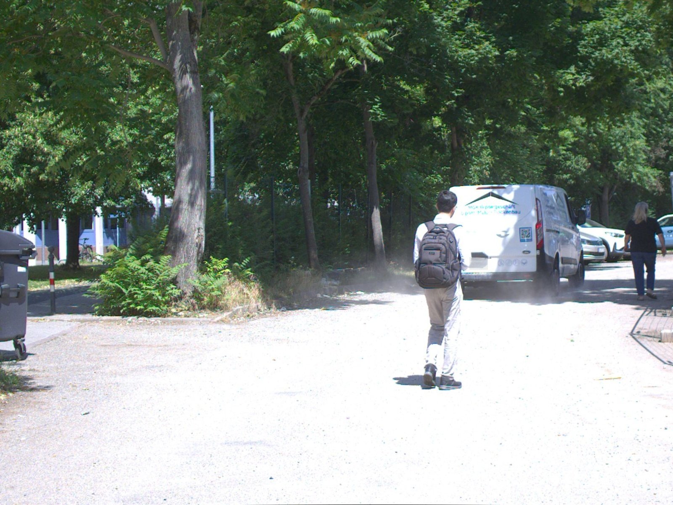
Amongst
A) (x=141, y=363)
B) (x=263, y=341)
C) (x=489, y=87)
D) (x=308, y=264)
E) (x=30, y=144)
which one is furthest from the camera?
(x=30, y=144)

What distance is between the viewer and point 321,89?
29331mm

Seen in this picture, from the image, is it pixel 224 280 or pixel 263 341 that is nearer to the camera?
pixel 263 341

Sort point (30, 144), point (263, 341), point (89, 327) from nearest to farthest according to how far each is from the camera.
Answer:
point (263, 341)
point (89, 327)
point (30, 144)

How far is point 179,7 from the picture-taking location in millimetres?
21045

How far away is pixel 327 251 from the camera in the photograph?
90.6ft

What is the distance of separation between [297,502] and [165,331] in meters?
11.7

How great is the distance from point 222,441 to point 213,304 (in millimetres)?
11020

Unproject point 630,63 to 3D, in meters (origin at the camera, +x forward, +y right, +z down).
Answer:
(33.51, 6.86, -4.39)

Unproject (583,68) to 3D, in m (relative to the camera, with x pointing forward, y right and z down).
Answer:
(33.71, 5.80, -4.29)

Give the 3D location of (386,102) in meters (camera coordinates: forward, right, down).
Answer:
(30.41, 1.06, -3.15)

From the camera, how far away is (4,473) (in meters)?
8.86

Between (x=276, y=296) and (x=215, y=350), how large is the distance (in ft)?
20.1

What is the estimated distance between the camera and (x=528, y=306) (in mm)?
22977

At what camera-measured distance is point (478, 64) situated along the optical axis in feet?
101

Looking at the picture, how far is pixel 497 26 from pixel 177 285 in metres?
13.3

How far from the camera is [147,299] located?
20.9 meters

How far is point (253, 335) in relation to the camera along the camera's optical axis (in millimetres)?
18767

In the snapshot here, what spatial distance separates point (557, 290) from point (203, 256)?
6668 millimetres

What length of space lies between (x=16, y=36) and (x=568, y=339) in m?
9.37

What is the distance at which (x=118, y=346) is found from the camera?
17518mm

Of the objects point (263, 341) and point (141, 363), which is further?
point (263, 341)

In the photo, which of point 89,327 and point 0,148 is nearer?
point 89,327
